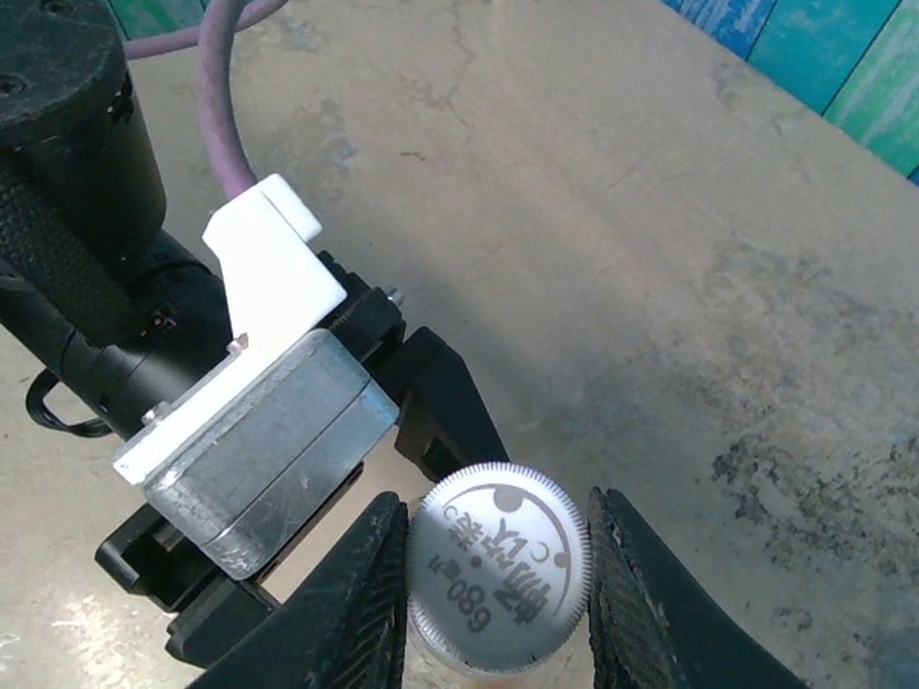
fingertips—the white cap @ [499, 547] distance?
0.7 cm

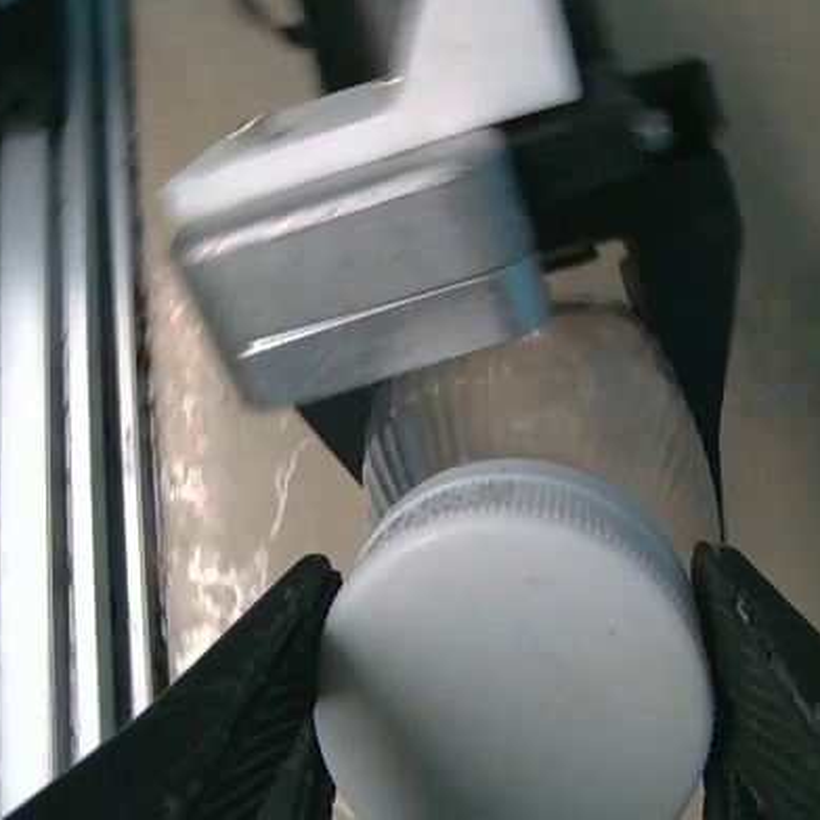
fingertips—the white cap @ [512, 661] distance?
1.6 cm

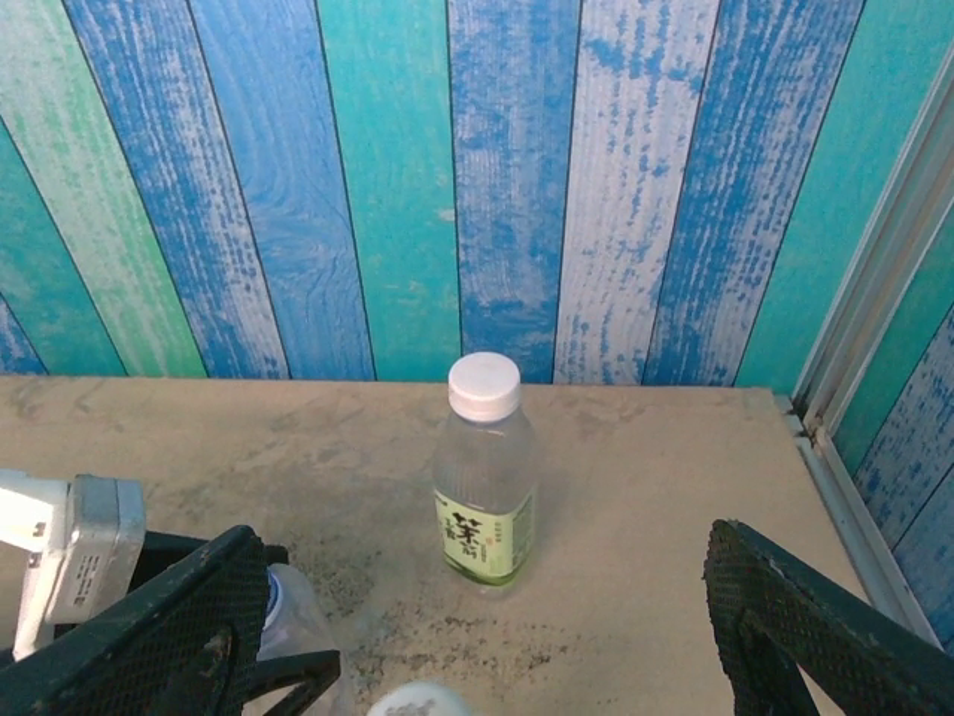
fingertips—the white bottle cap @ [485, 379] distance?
22.4 cm

